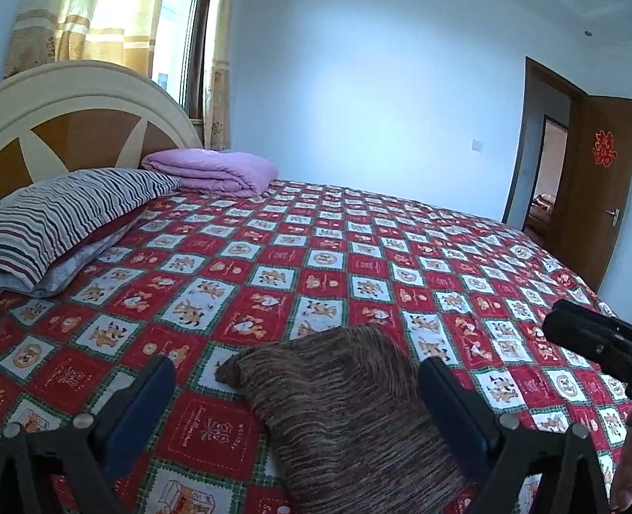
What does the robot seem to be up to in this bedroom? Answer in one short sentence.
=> It seems to be handling or folding a brown streaked piece of fabric on the bed.
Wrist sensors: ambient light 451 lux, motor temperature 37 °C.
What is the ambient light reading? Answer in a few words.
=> 451 lux
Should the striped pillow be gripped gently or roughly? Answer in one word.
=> Gently
distance camera the red checked quilt near [284, 254]
I need it in centimeters.
=> 66.2
Of the two, the spot at [295, 223] and the spot at [460, 197], which is closest to the camera?
=> spot at [295, 223]
What's the distance to the small brown streaked garment near [351, 438] from the camera position in centimeters?
=> 24.4
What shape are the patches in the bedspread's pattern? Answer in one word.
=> Square
